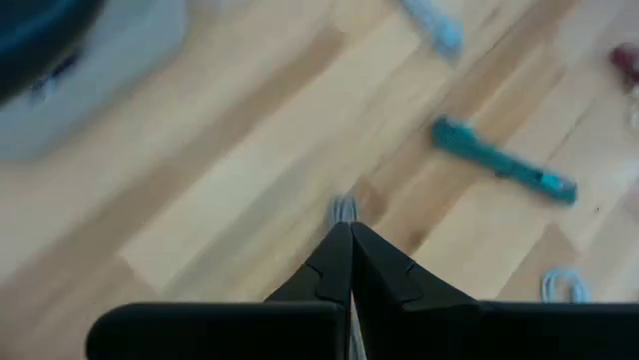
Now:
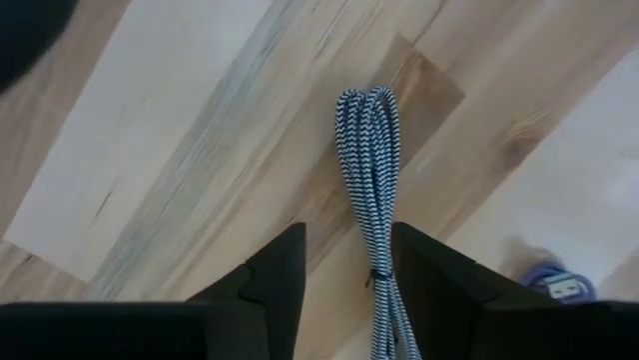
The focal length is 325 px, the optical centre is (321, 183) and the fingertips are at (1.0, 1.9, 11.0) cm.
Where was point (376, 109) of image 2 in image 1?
[349, 207]
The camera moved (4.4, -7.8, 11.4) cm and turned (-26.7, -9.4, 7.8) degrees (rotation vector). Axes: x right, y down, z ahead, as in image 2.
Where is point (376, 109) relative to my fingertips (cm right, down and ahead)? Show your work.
In image 1: (349, 207)
Lens distortion: small
Without the rotation = (349, 207) rotated by (26.7, 9.4, -7.8) degrees = (402, 38)
Shift in y = 38 - 109 = -71 px
Pixels from centre = 38 - 183 = -145 px
Depth = (focal length * move down - pixels from centre * move ahead) / shift = (325 * (-7.8) - (-145) * 11.4) / (-71) = (-2535 - (-1653)) / (-71) = -882 / (-71) = 12.4 cm
Right of the camera = (x - centre x) * depth / focal length = (376 - 321) * 12.4 / 325 = 2.1 cm
Down from the camera = (y - centre y) * depth / focal length = (109 - 183) * 12.4 / 325 = -2.8 cm
From the fingertips = (right, down, depth) - fingertips = (2.1, -2.8, 12.4) - (1.0, 1.9, 11.0) = (1.1, -4.7, 1.4) cm
Is that point where the fingertips would close? no
